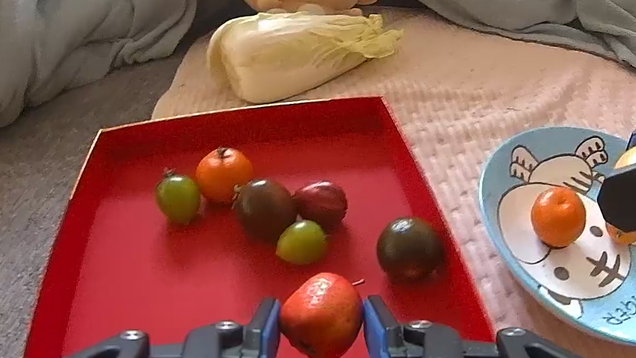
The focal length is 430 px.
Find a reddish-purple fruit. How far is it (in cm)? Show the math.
Position in the image: (321, 205)
Endpoints: (298, 189), (345, 215)
Size in the image = √((345 - 298)² + (215 - 189)²) = 54 px
True size ≈ 3.4 cm
Distance from the camera = focal length × true size / size in the image = 430 × 3.4 / 54 = 27.1 cm
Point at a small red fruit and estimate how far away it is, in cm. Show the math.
Position in the image: (321, 315)
Endpoints: (293, 346), (356, 288)
Size in the image = √((356 - 293)² + (346 - 288)²) = 86 px
True size ≈ 3.0 cm
Distance from the camera = focal length × true size / size in the image = 430 × 3.0 / 86 = 15.0 cm
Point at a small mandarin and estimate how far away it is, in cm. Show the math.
Position in the image: (224, 173)
Endpoints: (203, 196), (242, 152)
Size in the image = √((242 - 203)² + (196 - 152)²) = 59 px
True size ≈ 4.1 cm
Distance from the camera = focal length × true size / size in the image = 430 × 4.1 / 59 = 29.9 cm
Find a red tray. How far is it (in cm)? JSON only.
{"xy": [121, 286], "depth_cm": 25.1}
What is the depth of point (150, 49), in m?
0.499
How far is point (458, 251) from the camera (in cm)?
22.4
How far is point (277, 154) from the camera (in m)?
0.338
